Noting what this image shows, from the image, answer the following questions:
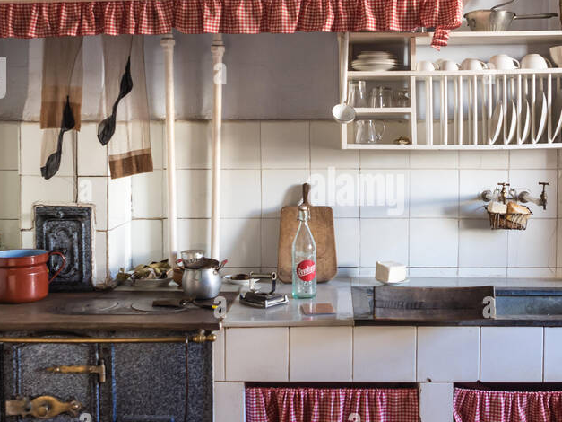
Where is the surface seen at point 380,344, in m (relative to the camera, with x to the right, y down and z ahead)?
(0.34, 0.45, 2.83)

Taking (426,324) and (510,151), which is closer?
(426,324)

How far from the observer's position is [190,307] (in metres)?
3.11

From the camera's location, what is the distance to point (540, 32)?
3.27 m

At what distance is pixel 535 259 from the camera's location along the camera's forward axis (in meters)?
3.56

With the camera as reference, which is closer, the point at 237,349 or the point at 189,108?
the point at 237,349

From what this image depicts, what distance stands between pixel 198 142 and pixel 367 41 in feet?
2.74

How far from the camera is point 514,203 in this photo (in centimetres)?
344

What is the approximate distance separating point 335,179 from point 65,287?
46.7 inches

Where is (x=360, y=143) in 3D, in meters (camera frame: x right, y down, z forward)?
(0.33, -0.27, 3.43)

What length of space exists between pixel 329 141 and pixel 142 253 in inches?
36.9

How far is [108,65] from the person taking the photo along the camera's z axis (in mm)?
3452

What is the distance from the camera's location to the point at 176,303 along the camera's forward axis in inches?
124

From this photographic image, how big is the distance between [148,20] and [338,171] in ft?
3.40

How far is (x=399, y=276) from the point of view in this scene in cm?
340

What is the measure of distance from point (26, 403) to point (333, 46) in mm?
1846

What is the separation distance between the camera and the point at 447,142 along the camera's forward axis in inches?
135

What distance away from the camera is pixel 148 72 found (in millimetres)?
3647

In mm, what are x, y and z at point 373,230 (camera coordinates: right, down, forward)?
(399, 83, 3632)

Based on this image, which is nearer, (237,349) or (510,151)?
(237,349)

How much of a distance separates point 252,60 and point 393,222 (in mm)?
913
